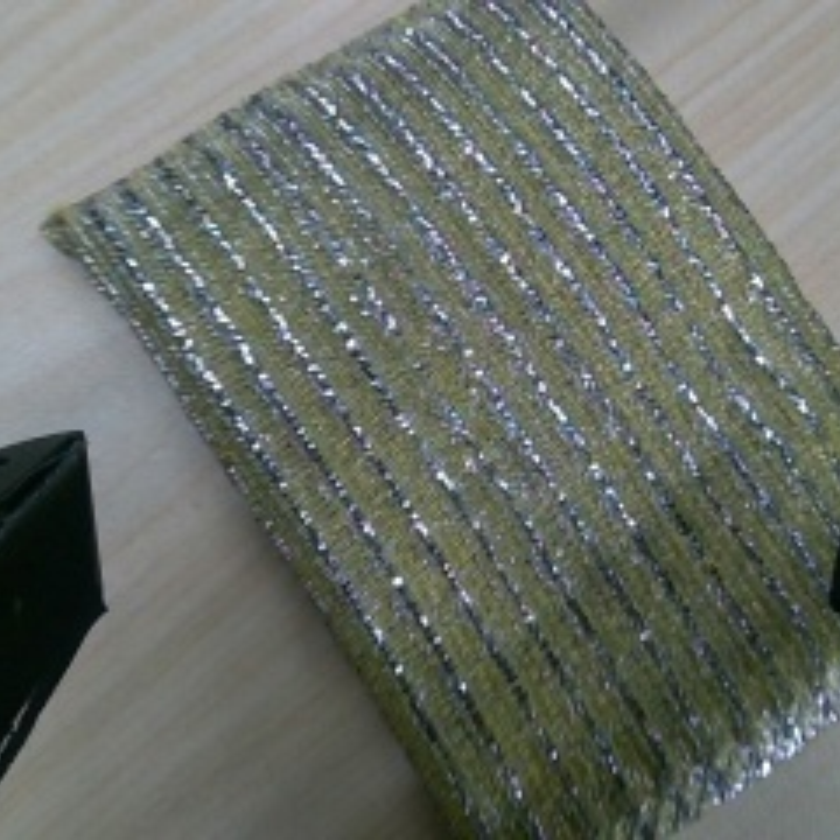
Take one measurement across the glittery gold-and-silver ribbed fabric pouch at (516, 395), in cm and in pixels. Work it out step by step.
Real span ≈ 13.3 cm
Edge pixels: (297, 75), (769, 765)
Span in the image = sqrt((769 - 297)^2 + (765 - 75)^2) = 836 px
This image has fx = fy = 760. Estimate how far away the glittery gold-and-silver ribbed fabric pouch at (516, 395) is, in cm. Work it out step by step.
Distance from the camera = focal length * real span / span in the image = 760 * 13.3 / 836 = 12.1 cm
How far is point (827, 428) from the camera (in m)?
0.114
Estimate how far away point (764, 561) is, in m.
0.102
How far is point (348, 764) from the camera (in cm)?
11.4
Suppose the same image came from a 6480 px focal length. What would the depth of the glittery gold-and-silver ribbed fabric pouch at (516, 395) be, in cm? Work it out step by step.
Distance from the camera = focal length * real span / span in the image = 6480 * 13.3 / 836 = 103.1 cm
